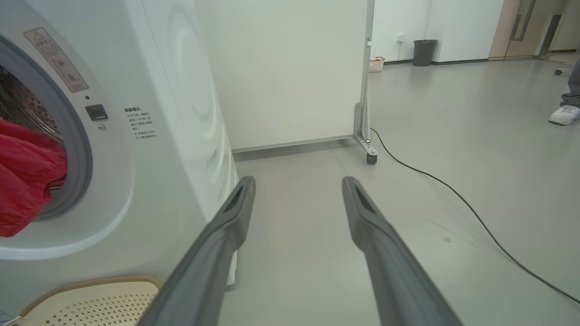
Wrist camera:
The z-distance from the camera to the spot at pixel (x=308, y=214) is 0.734 m.
Between the spot at pixel (x=282, y=116) and the spot at pixel (x=108, y=180), the greater distance from the camera belongs to the spot at pixel (x=282, y=116).
In the comparison between the spot at pixel (x=188, y=59) and the spot at pixel (x=134, y=196), the closer to the camera is the spot at pixel (x=134, y=196).
Judging by eye, the spot at pixel (x=450, y=112) is 1.381 m from the camera.
The image puts the spot at pixel (x=428, y=83) at a depth of 1.978 m.
The real-world distance between the spot at pixel (x=308, y=214) and the spot at pixel (x=108, y=180) is approximately 0.541 m.
The spot at pixel (x=188, y=59) and the spot at pixel (x=428, y=83) are 2.177 m apart.
The distance of the spot at pixel (x=450, y=112) from the spot at pixel (x=282, y=116) is about 1.128 m.
